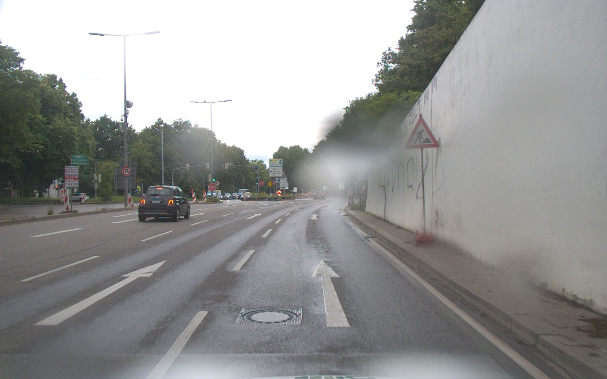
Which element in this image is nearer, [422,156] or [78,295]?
[78,295]

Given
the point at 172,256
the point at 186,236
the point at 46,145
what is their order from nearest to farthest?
the point at 172,256, the point at 186,236, the point at 46,145

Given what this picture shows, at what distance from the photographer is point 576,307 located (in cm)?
579

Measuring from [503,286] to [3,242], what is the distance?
12371 mm

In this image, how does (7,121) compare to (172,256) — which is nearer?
(172,256)

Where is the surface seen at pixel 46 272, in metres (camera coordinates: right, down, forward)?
(-4.60, 1.44, 8.97)

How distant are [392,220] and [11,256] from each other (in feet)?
41.9

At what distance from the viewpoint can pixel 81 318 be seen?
5.93 meters

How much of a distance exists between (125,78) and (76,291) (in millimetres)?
29658

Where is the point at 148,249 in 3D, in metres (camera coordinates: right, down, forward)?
(-3.86, 1.43, 12.29)

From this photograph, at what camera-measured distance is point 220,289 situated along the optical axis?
24.9 ft

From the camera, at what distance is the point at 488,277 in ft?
25.5

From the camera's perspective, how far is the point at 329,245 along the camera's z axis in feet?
43.4

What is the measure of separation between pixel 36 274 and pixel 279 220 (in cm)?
1453

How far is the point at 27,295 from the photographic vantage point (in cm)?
712

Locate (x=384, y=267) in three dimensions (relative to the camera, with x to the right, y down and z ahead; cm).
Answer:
(147, 148, 981)

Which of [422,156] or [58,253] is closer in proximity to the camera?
[58,253]

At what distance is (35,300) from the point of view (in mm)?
6848

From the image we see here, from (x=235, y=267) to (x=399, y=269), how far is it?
3.06 m

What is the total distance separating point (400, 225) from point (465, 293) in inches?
413

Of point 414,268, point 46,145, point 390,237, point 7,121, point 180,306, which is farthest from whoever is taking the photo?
point 46,145

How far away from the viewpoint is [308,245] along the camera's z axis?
43.5 feet

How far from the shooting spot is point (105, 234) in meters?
15.7
